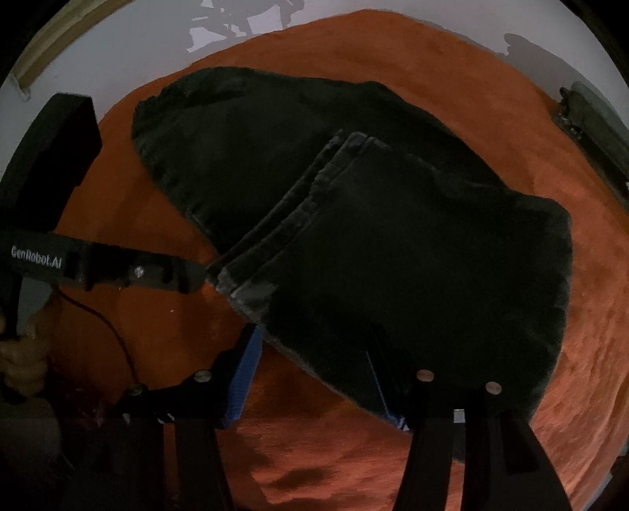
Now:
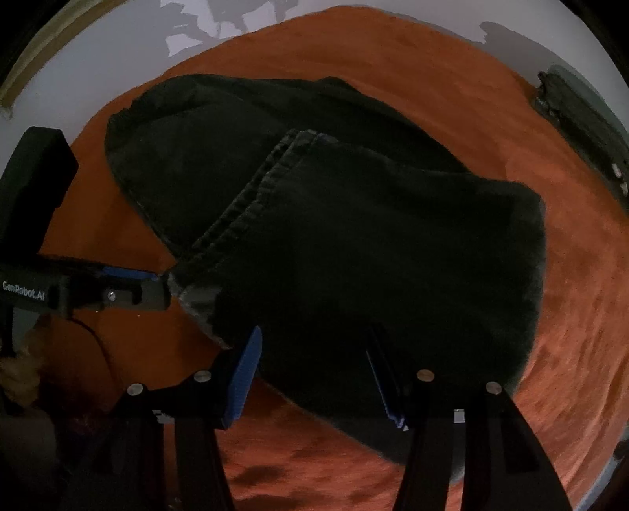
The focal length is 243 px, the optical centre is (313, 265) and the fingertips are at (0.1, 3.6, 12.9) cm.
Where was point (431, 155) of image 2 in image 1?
[469, 165]
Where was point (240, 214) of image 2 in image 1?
[293, 210]
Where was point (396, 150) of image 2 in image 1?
[438, 158]
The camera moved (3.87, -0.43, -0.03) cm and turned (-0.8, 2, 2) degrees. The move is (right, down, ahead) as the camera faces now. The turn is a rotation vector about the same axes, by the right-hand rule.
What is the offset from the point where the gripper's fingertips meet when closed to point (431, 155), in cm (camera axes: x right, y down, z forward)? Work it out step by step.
In image 1: (469, 165)
Lens distortion: too large to triangulate
Estimated depth ≈ 21.3 cm
Right of the camera ≈ 12.3 cm
Down from the camera ≈ -11.5 cm
Offset = (right, down, depth) − fingertips = (12.3, -11.5, 21.3) − (0.1, 3.6, 12.9) = (12.2, -15.1, 8.4) cm
Between the fingers? no
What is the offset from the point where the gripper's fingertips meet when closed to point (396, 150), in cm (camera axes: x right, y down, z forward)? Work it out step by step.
In image 1: (438, 158)
Lens distortion: too large to triangulate
Estimated depth ≈ 21.6 cm
Right of the camera ≈ 8.4 cm
Down from the camera ≈ -11.7 cm
Offset = (right, down, depth) − fingertips = (8.4, -11.7, 21.6) − (0.1, 3.6, 12.9) = (8.3, -15.3, 8.7) cm
Between the fingers? no
